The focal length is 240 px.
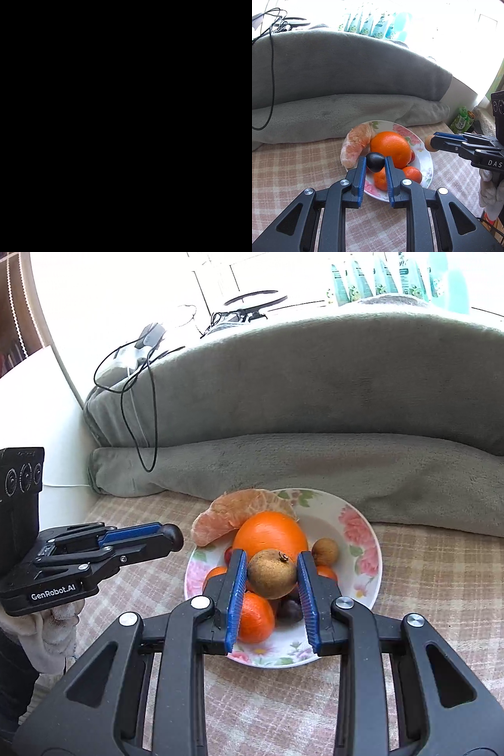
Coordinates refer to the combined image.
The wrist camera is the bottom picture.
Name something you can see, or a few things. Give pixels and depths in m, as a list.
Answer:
- orange (270, 537): 0.179 m
- round brown fruit (272, 574): 0.112 m
- dark fruit (291, 609): 0.179 m
- mandarins (254, 618): 0.154 m

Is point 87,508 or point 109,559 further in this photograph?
point 87,508

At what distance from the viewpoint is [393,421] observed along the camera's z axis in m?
0.192

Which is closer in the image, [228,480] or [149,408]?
[228,480]

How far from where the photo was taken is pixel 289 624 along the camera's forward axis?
7.13 inches

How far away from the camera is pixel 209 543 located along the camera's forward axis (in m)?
0.250

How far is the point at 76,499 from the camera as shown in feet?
1.507

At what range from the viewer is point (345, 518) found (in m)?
0.213

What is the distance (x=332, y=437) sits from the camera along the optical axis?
22.9 cm

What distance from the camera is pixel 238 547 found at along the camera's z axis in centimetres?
19.1

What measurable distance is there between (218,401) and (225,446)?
57 mm

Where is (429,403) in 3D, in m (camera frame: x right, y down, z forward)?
(0.160, -0.091, 0.158)

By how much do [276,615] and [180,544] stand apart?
9.7 cm

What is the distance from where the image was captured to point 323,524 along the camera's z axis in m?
0.228

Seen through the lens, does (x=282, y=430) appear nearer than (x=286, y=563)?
No

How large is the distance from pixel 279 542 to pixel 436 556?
0.158 meters

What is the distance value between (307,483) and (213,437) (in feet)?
0.489

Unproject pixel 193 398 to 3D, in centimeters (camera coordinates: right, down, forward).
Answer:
(-7.7, -13.6, 28.3)
